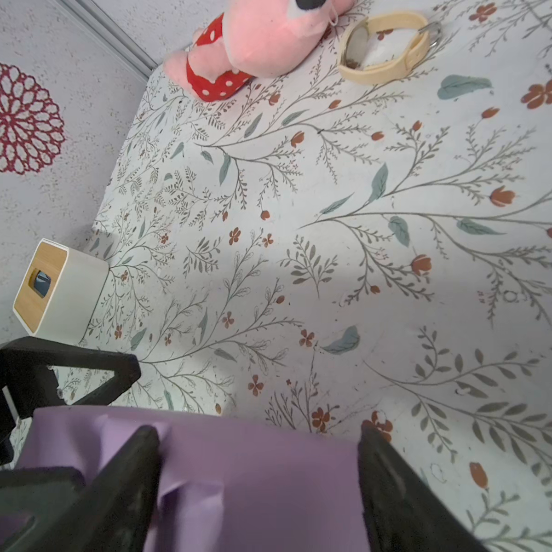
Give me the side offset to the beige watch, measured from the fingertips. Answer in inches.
4.1 to the right

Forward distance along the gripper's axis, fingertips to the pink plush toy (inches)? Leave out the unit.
10.7

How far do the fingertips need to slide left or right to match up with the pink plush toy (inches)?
0.2 to the right

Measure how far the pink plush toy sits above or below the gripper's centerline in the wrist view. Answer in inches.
5.3 up

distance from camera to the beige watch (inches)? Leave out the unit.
9.0

